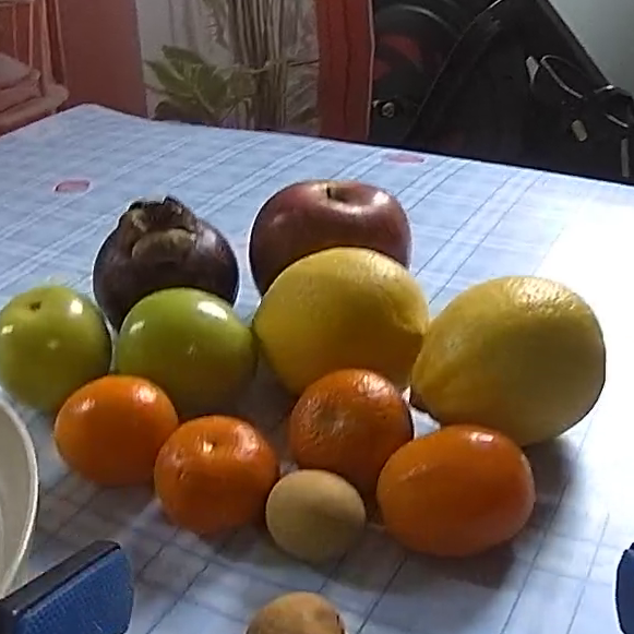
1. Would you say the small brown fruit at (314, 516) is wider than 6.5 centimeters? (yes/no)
No.
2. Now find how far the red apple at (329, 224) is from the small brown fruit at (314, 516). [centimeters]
Approx. 13.0 centimeters.
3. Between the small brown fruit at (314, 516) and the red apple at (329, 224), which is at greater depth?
The red apple.
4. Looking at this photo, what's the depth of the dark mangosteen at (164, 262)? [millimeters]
Approx. 298 millimeters.
